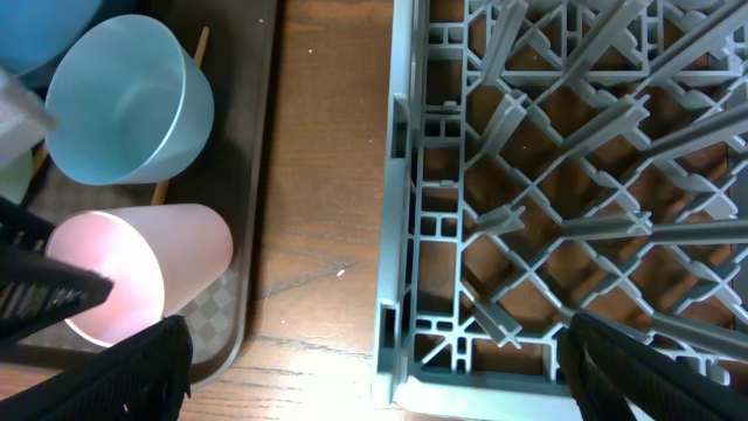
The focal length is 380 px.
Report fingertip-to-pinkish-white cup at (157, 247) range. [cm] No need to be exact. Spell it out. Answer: fifteen centimetres
